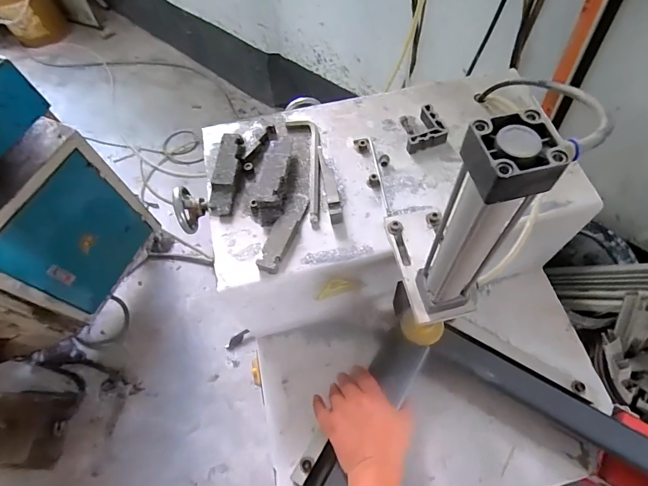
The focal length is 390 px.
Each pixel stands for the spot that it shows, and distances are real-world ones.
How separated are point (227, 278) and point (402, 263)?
8.18 inches

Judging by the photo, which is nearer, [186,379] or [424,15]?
[424,15]

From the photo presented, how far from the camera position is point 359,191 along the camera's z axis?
0.515 meters

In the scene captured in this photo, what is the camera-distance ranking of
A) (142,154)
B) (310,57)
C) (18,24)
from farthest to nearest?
1. (18,24)
2. (142,154)
3. (310,57)

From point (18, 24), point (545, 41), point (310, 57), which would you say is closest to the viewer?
point (545, 41)

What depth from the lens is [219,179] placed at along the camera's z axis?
0.508m

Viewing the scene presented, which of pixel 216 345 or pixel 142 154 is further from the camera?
pixel 142 154

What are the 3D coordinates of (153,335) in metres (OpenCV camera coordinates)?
(-0.578, 0.317, 1.374)

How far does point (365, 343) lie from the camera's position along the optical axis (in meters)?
0.622

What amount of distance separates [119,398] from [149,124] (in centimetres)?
126.6

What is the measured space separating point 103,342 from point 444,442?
125.3 cm

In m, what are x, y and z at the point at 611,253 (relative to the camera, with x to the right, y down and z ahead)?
(0.880, 0.033, 1.136)

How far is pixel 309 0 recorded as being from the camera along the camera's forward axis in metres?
1.325

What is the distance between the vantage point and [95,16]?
7.429 ft

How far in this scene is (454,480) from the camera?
1.713 feet

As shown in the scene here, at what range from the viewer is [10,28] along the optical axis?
6.877 ft

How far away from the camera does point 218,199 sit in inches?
20.08

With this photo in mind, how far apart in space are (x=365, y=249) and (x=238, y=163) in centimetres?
20.1

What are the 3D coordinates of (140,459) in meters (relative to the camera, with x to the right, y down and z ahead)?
(-0.559, 0.663, 1.236)

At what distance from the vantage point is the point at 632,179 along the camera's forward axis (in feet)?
3.503

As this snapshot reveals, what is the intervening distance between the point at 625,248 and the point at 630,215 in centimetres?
11.1

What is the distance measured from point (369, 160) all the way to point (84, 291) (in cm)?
90.7

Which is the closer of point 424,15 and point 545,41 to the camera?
point 545,41
